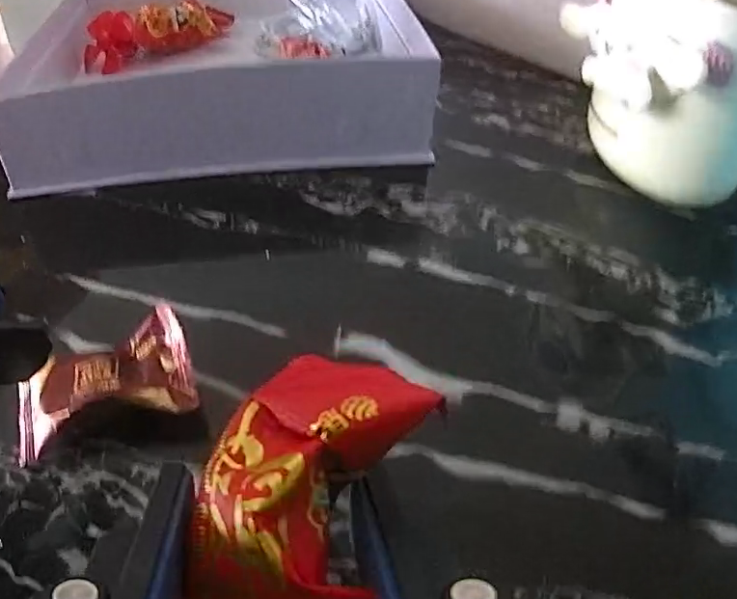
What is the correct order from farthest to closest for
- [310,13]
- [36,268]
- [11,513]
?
[310,13] → [36,268] → [11,513]

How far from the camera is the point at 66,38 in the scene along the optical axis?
1.118ft

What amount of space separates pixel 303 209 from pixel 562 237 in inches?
4.76

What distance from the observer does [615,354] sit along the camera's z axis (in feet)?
0.722

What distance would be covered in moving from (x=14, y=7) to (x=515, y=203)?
34.11 inches

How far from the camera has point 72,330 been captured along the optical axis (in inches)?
8.30

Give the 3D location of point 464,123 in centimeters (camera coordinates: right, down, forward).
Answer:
(5.7, -10.0, 33.0)

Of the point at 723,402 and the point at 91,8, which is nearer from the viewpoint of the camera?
the point at 723,402

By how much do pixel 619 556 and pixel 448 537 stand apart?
0.190 ft

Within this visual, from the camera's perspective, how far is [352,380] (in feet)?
0.346

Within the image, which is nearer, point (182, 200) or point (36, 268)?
point (36, 268)

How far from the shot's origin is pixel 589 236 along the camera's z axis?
0.879 ft

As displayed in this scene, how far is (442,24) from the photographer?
0.426m

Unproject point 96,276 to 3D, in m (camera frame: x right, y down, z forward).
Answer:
(-0.114, -0.011, 0.231)

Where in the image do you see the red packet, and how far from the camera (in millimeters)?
(272, 505), 87 millimeters

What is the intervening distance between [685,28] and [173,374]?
10.07 inches

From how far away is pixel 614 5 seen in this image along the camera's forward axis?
25.2 centimetres

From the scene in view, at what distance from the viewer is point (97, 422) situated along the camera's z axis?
0.604 ft
